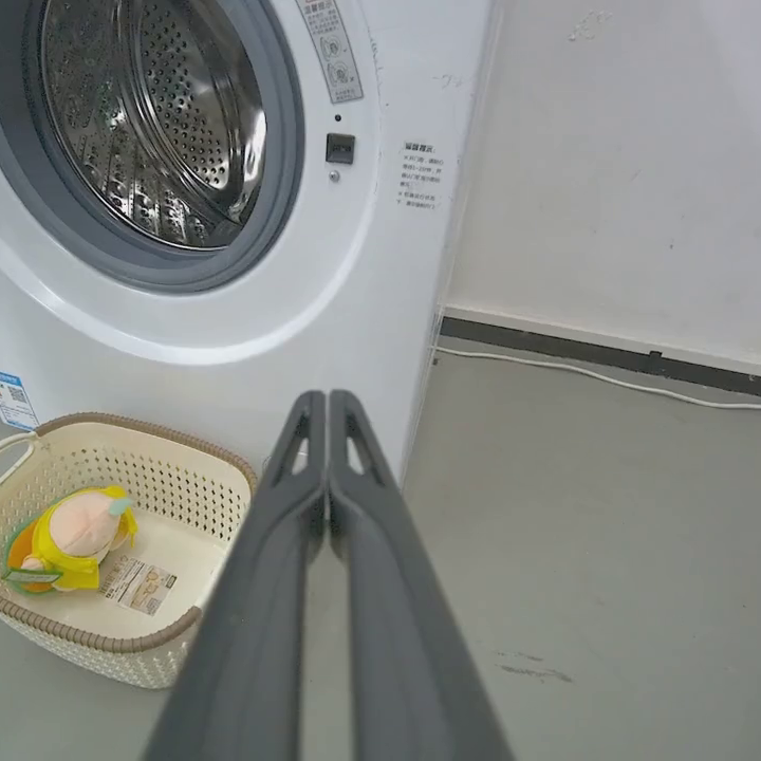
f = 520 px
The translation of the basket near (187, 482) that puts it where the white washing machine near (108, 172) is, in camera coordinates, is 75 millimeters left, 359 millimeters up and 58 millimeters back.
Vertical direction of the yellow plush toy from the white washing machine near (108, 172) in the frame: down
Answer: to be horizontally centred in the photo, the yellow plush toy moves right.
